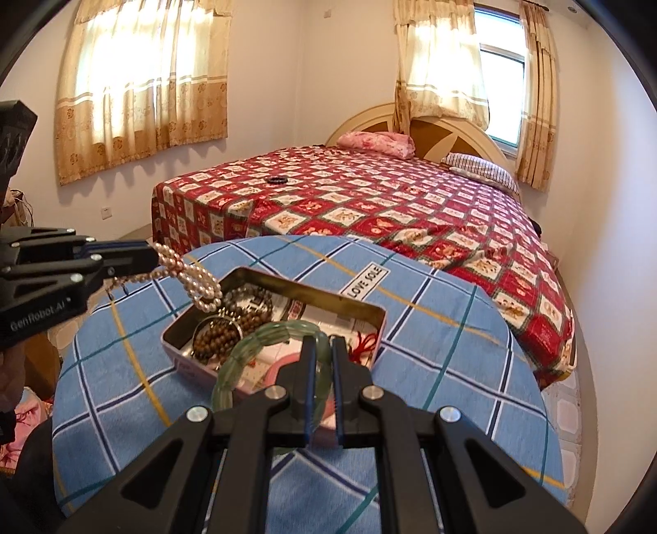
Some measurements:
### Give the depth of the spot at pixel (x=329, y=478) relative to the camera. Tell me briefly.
158 mm from the camera.

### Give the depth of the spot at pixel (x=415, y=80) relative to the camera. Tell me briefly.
1582 mm from the camera.

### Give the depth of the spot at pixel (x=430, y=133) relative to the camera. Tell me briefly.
1797 mm from the camera.

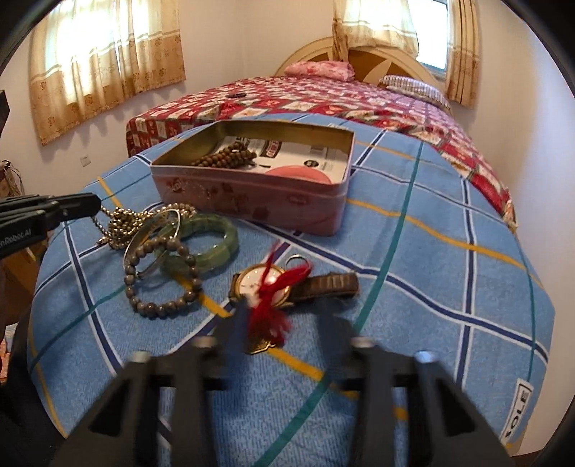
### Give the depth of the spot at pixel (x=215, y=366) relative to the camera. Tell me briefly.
67 mm from the camera.

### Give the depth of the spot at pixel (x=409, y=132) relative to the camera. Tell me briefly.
389 mm from the camera.

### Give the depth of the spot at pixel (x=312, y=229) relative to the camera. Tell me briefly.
177 mm from the camera.

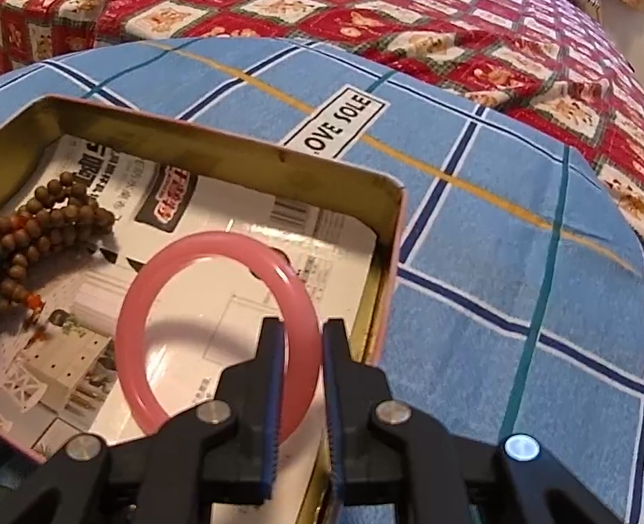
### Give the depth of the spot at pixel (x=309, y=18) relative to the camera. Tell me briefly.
409 mm from the camera.

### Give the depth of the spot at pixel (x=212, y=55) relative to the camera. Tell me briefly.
294 mm from the camera.

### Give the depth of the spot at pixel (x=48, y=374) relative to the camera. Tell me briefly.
138 mm from the camera.

